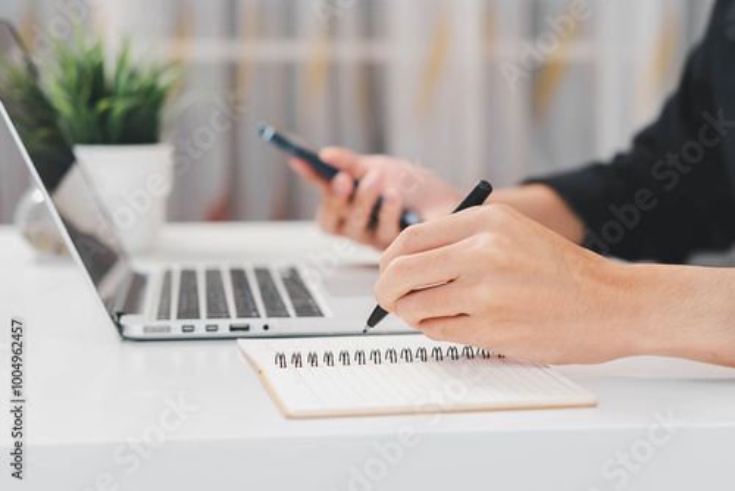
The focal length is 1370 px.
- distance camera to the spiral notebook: 69.2 centimeters
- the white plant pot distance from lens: 111.3 centimeters
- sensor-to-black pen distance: 72.9 centimeters
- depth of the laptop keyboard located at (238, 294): 86.8 centimeters
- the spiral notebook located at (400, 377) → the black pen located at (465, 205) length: 10.2 centimeters
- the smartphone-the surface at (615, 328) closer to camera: the surface at (615, 328)
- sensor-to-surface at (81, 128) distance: 112.0 centimeters
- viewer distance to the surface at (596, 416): 64.9 centimeters
